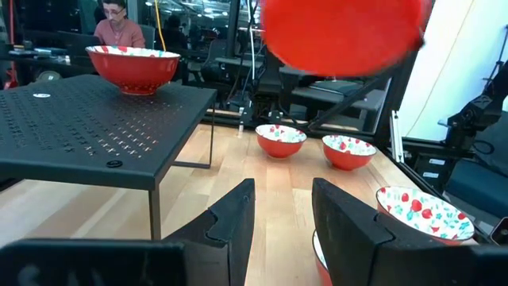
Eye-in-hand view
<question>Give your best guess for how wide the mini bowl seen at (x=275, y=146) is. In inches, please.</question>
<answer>4.0 inches</answer>
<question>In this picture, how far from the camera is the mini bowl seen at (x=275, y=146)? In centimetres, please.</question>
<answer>56.0 centimetres</answer>
